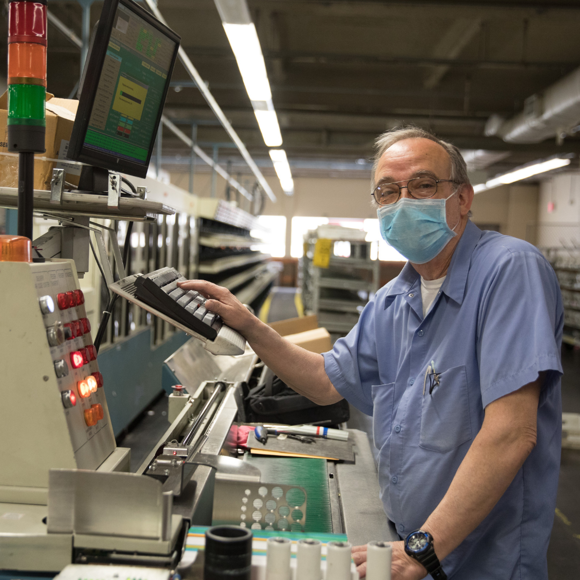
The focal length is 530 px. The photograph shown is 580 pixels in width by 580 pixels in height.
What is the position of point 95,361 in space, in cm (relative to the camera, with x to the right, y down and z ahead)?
(-44, 16, 119)

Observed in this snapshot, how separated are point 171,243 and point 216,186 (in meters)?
14.0

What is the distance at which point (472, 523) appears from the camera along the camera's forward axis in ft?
3.62

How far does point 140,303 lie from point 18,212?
11.9 inches

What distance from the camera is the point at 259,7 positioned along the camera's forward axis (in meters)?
6.07

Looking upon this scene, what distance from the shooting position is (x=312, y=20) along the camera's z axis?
22.2 ft

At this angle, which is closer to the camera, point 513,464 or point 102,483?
point 102,483

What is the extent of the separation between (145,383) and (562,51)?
22.9ft

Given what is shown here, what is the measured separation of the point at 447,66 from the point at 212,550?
327 inches

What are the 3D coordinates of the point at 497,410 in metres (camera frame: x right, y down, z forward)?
(0.44, 0.26, 1.13)

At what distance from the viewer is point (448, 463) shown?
1.27 m

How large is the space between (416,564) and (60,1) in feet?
23.1

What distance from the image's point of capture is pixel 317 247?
6.39 m

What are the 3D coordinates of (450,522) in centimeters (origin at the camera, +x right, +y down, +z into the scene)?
(33, 48, 110)

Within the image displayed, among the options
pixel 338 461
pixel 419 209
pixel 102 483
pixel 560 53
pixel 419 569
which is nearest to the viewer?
pixel 102 483

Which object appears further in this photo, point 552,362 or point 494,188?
point 494,188

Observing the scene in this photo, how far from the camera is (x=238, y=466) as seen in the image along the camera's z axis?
116cm

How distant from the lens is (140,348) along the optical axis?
4934 mm

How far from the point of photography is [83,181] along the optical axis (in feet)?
4.25

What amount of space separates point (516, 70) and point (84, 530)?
8999 millimetres

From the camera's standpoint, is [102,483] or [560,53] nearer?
[102,483]

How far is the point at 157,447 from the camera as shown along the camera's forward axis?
4.71 feet

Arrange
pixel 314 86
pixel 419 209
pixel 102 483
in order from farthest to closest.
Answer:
pixel 314 86 > pixel 419 209 > pixel 102 483
